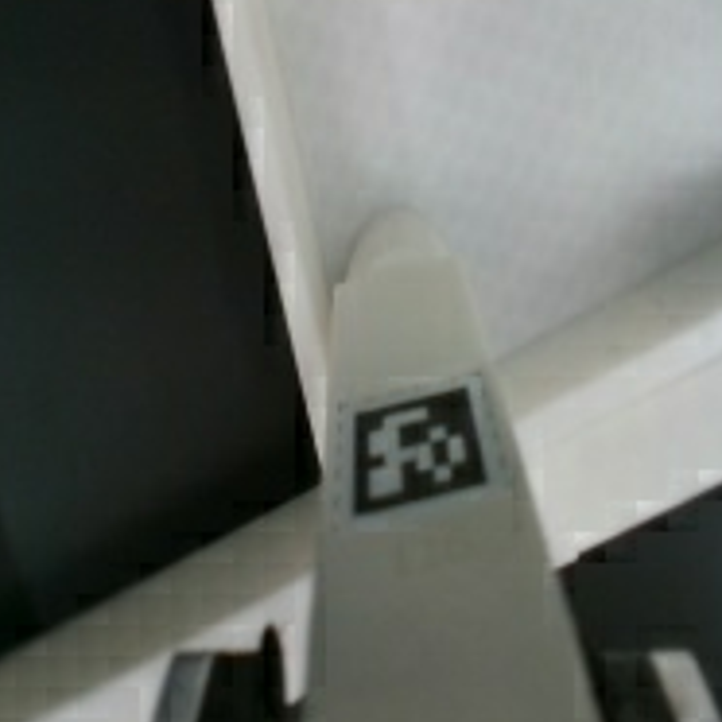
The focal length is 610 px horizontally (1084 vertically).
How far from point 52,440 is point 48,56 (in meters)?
0.066

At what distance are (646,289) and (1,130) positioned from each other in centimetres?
18.4

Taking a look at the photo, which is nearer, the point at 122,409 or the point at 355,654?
the point at 355,654

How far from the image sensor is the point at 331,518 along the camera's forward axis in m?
0.091

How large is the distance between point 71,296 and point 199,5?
0.063m

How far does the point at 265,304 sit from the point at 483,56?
74 mm

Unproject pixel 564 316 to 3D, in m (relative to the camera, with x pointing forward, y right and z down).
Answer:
(0.180, 0.061, -0.008)

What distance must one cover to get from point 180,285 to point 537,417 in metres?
0.105

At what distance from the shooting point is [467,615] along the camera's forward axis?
78 millimetres

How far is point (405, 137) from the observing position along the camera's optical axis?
17.2cm

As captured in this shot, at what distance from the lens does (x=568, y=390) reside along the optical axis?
159 millimetres

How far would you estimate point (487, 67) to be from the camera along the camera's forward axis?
167 mm

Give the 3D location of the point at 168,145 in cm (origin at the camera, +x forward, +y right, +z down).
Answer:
(17.6, -5.4, -3.4)

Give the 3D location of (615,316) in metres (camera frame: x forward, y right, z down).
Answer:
(0.172, 0.073, -0.007)

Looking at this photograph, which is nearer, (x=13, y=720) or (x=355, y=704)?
(x=355, y=704)

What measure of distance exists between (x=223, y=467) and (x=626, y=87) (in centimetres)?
13.5

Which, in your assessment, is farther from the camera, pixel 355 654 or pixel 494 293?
pixel 494 293

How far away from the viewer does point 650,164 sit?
17.1 centimetres

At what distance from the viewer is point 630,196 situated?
0.566 feet

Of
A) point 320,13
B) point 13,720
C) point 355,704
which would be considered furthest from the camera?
point 13,720

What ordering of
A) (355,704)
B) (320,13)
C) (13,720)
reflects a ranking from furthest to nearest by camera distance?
1. (13,720)
2. (320,13)
3. (355,704)

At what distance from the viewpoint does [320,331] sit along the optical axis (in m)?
0.157

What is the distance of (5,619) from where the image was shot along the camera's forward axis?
0.210 metres
